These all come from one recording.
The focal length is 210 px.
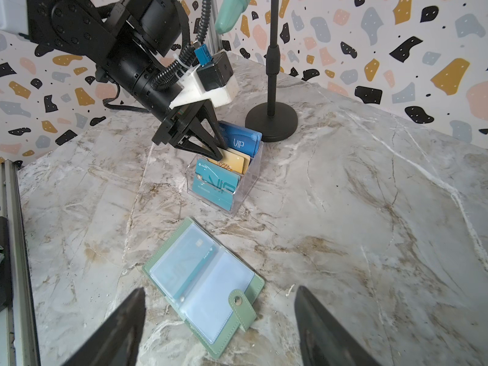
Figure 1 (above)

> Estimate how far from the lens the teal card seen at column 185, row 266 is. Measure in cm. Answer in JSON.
{"estimate_cm": 29.6}
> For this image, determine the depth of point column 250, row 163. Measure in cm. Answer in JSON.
{"estimate_cm": 34.1}
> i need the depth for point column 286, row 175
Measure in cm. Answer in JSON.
{"estimate_cm": 38.7}
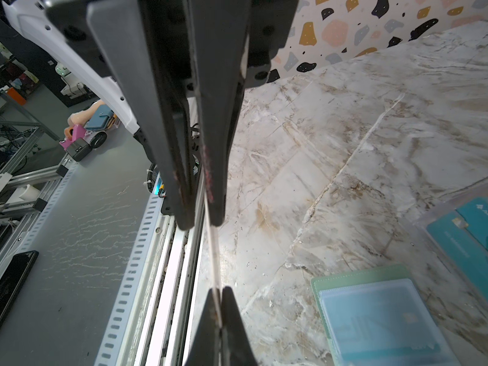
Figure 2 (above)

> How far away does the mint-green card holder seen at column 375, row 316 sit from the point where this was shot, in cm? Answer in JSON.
{"estimate_cm": 23.6}
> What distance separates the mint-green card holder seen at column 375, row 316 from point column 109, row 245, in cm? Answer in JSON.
{"estimate_cm": 43.8}
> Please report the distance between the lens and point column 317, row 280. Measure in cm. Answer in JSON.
{"estimate_cm": 26.8}
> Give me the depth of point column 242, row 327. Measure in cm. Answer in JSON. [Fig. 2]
{"estimate_cm": 7.1}
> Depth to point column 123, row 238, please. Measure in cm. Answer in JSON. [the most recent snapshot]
{"estimate_cm": 38.8}
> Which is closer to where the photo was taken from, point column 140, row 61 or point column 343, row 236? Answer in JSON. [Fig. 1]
{"estimate": "point column 140, row 61"}
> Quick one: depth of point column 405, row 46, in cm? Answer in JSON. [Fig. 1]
{"estimate_cm": 40.3}
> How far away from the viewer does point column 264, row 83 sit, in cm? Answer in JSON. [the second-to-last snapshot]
{"estimate_cm": 56.1}
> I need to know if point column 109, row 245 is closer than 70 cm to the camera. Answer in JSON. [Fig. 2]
{"estimate": true}
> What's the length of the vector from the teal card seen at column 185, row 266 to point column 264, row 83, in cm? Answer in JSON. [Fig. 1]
{"estimate_cm": 47.3}
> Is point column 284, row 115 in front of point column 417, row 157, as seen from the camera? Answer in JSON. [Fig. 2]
{"estimate": false}
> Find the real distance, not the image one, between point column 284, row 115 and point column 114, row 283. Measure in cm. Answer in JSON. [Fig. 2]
{"estimate_cm": 45.2}
